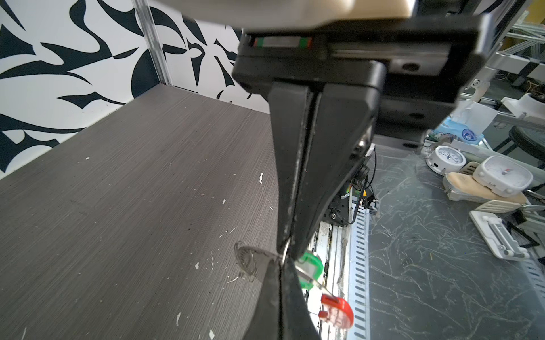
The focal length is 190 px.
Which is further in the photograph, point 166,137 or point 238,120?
point 238,120

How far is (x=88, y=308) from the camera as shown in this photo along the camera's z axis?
30.5 centimetres

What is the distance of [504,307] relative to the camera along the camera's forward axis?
14.03 inches

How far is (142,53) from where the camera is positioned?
0.721m

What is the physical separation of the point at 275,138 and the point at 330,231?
396 mm

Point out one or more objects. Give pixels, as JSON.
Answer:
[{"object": "green tag", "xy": [310, 267]}]

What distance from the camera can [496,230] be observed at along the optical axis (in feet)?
1.455

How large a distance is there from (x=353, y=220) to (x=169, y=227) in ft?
1.319

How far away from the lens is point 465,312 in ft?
1.135

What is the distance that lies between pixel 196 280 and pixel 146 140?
0.427 meters

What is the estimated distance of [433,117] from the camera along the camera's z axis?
87mm

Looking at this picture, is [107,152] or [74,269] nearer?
[74,269]

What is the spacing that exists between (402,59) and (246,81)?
2.64 inches

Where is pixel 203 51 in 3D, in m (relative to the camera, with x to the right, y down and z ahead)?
(-0.284, -0.391, 0.712)

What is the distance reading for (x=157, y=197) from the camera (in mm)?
448

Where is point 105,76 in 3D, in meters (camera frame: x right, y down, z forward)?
(-0.573, -0.263, 0.623)

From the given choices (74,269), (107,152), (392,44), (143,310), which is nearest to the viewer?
(392,44)

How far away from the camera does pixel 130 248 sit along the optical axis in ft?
1.211
